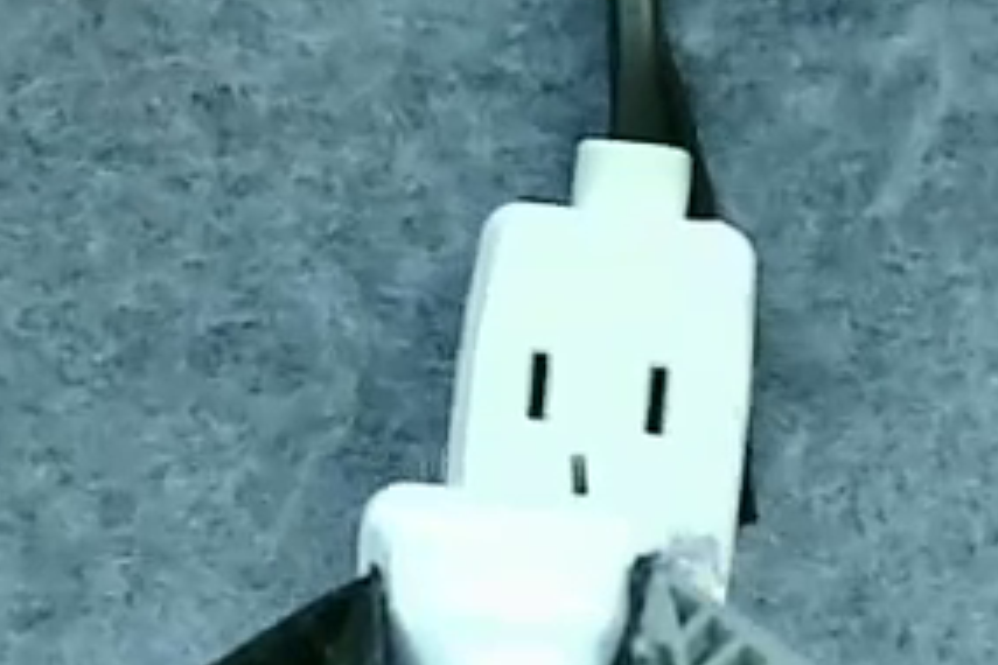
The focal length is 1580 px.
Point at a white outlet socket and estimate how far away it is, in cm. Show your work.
Location: (600, 362)
Edges: (462, 340), (751, 372)
Size in pixels = sqrt((751 - 462)^2 + (372 - 340)^2) = 291 px
Real size ≈ 2.7 cm
Depth = focal length * real size / size in pixels = 1580 * 2.7 / 291 = 14.7 cm
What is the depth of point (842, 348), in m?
0.178
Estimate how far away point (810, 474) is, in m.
0.179
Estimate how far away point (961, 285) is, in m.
0.178
